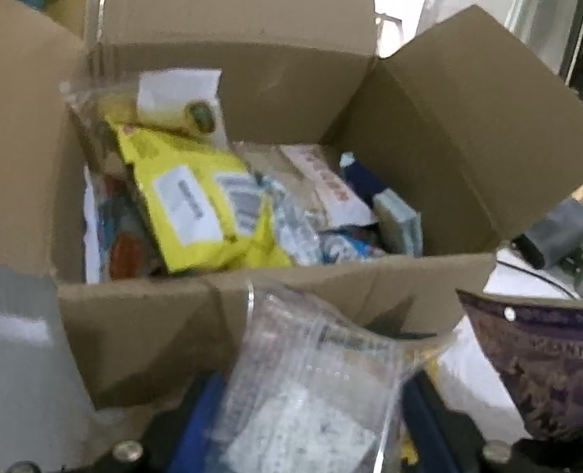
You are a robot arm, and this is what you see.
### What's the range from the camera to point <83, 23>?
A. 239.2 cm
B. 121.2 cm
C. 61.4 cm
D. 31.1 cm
D

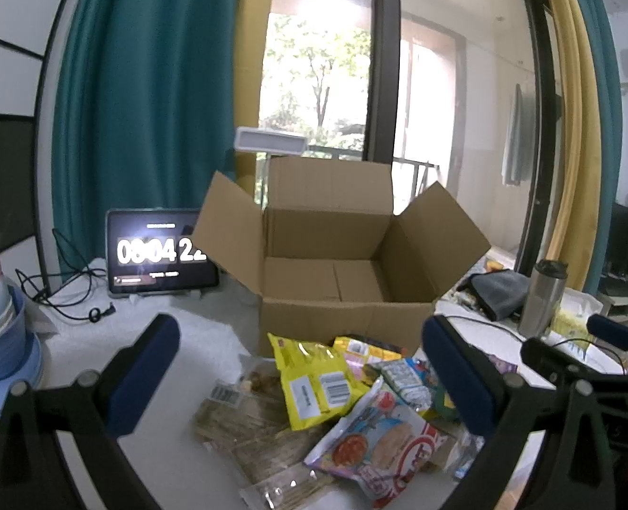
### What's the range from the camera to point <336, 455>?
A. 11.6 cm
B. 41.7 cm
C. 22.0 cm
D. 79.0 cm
C

